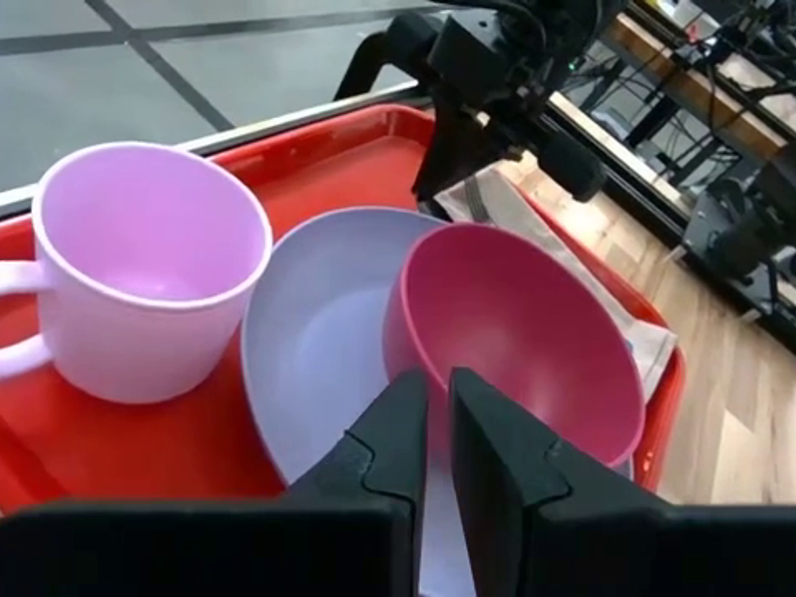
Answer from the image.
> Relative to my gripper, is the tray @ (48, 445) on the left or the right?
Left
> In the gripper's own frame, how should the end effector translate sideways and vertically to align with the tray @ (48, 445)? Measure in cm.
16 centimetres left and 8 centimetres down
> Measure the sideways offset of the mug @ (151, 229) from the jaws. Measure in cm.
13 centimetres left
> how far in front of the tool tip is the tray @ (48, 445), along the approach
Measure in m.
~0.10 metres
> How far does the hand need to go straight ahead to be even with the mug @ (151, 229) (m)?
~0.16 metres
